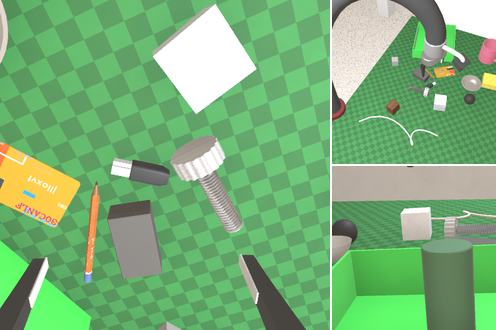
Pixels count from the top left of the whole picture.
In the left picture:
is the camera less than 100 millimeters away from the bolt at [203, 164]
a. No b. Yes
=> a
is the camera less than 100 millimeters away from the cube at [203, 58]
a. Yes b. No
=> b
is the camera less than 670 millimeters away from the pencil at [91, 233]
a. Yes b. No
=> a
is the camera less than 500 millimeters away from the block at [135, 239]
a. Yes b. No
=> a
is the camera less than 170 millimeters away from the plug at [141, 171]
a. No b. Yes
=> a
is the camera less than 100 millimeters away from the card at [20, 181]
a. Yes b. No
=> b
